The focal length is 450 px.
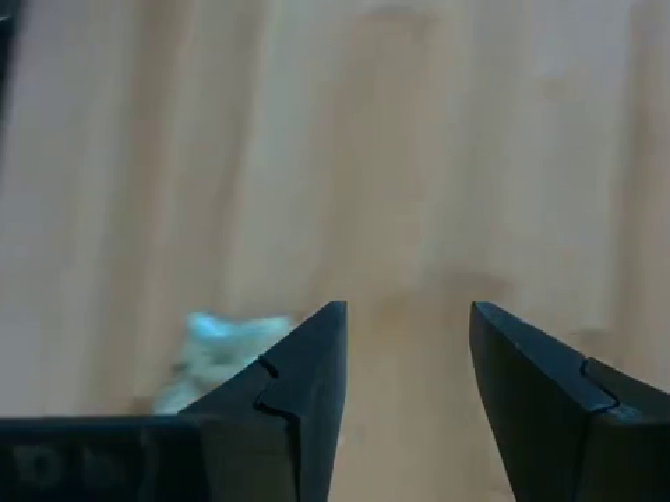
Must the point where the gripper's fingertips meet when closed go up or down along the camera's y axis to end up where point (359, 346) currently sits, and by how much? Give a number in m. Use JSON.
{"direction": "down", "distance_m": 0.026}

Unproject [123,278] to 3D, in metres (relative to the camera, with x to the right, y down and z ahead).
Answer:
(-0.106, 0.014, 0.239)

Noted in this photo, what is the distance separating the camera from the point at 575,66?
20.1cm

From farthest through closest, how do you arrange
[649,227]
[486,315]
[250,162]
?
[250,162], [649,227], [486,315]

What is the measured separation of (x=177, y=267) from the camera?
233 millimetres

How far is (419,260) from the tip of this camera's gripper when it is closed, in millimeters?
104

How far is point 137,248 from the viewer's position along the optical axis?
9.38 inches

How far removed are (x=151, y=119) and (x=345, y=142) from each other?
0.10 metres

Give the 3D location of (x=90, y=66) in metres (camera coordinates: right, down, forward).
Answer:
(-0.130, -0.099, 0.252)

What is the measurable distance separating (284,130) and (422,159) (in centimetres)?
7.0

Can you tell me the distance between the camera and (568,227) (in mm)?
196

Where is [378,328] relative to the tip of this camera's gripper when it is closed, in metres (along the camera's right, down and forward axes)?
(0.001, 0.018, 0.103)

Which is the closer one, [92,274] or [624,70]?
[624,70]

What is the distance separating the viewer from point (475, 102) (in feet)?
0.69

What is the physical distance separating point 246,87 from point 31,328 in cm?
16.6

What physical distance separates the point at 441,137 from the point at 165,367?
17.4 centimetres

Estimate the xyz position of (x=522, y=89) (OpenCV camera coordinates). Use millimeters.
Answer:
(88, -76, 205)

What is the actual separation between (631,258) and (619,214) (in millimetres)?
21

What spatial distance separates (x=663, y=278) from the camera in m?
0.19

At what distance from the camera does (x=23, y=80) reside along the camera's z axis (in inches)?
10.24

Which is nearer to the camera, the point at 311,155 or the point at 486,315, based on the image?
the point at 486,315

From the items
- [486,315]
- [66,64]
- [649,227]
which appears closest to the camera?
[486,315]

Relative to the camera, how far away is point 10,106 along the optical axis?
0.26m

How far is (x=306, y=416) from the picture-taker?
0.205ft

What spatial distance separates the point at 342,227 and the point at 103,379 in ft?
0.47

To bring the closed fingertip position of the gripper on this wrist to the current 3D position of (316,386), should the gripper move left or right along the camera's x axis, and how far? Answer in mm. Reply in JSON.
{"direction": "left", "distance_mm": 23}
